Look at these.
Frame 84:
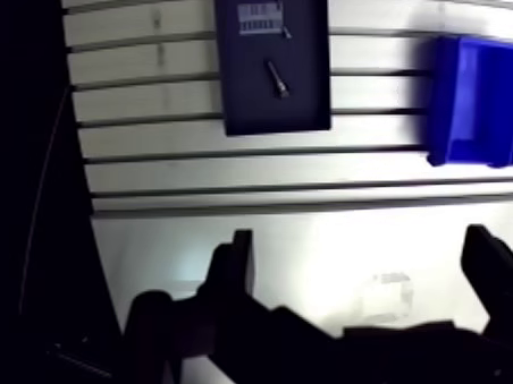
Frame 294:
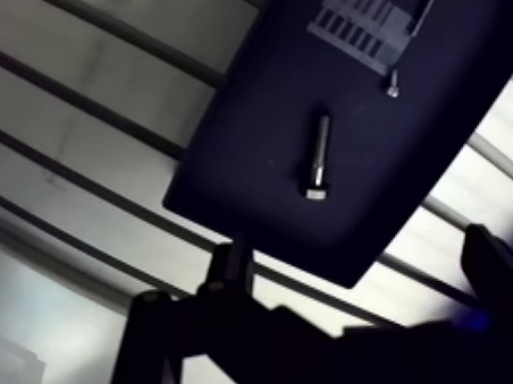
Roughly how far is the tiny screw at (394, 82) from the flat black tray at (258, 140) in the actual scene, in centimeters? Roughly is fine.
About 8 centimetres
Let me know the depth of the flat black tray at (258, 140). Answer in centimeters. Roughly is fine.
About 24 centimetres
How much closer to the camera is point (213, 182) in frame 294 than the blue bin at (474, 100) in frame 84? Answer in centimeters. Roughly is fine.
26 centimetres
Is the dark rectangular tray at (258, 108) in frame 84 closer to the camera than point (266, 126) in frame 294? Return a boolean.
False
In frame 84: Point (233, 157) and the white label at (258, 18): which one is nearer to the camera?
The white label at (258, 18)
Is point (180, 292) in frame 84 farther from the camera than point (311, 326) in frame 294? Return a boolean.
True
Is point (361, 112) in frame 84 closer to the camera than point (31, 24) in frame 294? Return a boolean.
False
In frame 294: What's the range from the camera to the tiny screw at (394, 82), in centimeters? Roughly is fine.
About 22 centimetres
